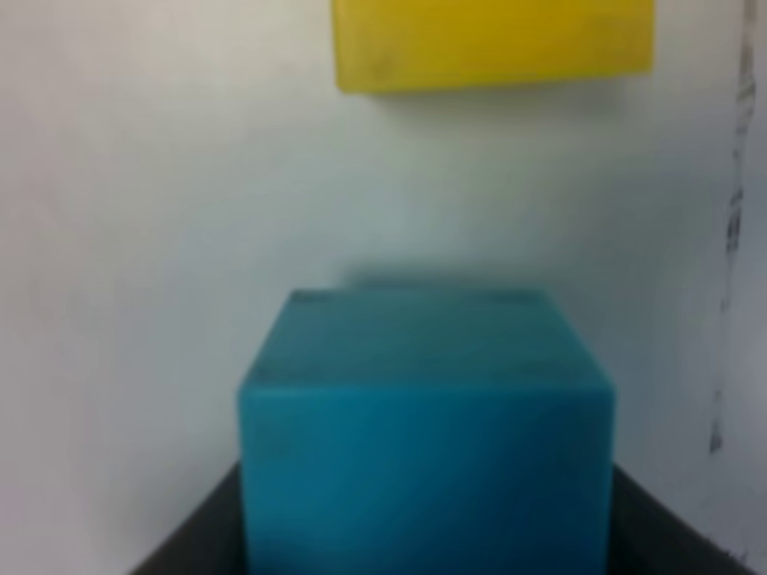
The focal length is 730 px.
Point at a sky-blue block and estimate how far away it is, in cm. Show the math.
Location: (427, 428)
Endpoints: (241, 431), (611, 431)
Size in the image = 611 - 241 = 370 px
True size ≈ 4.5 cm
Depth = focal length × true size / size in the image = 730 × 4.5 / 370 = 8.9 cm
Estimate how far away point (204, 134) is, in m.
0.128
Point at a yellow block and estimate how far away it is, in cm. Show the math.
Location: (396, 44)
Endpoints: (336, 46), (652, 46)
Size in the image = 652 - 336 = 316 px
True size ≈ 4.0 cm
Depth = focal length × true size / size in the image = 730 × 4.0 / 316 = 9.2 cm
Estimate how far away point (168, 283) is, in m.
0.133
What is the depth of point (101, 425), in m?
0.141
